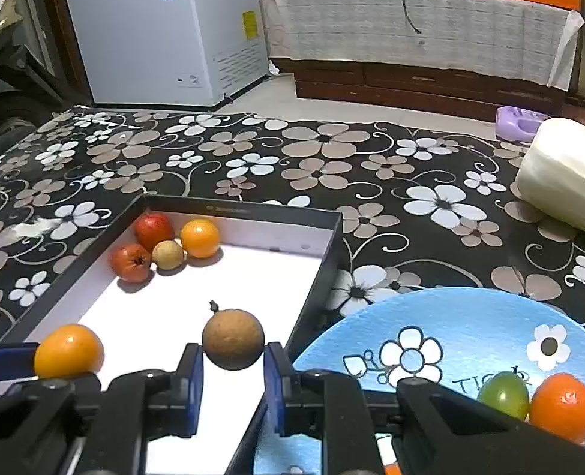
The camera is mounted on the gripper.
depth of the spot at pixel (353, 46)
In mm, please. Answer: 1683
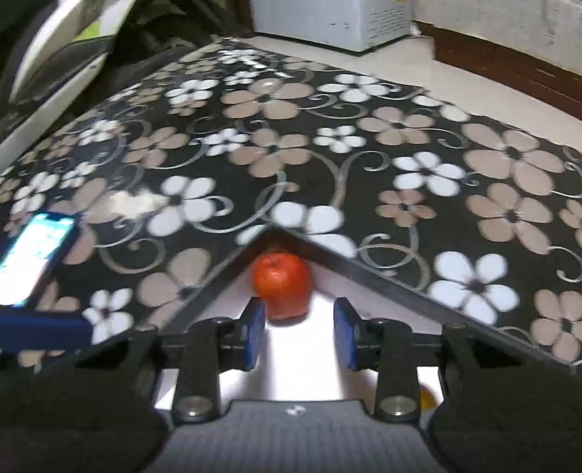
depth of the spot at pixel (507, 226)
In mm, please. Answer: 217
